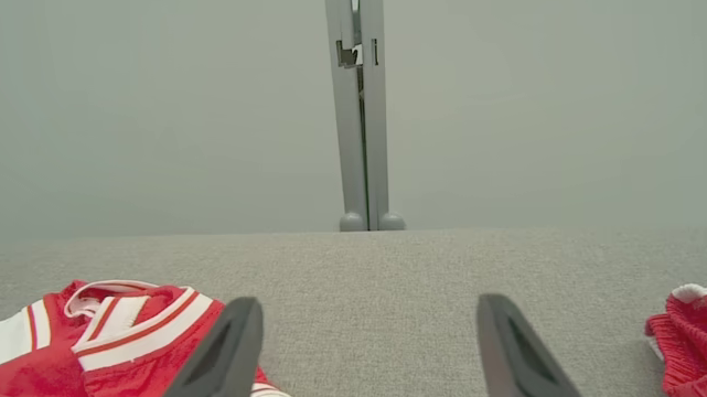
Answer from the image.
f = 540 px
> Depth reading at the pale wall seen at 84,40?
roughly 0.834 m
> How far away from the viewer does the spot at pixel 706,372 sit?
roughly 0.276 m
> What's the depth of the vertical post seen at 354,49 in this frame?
roughly 0.803 m
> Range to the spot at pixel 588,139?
roughly 0.801 m
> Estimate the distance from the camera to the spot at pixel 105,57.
roughly 0.841 m
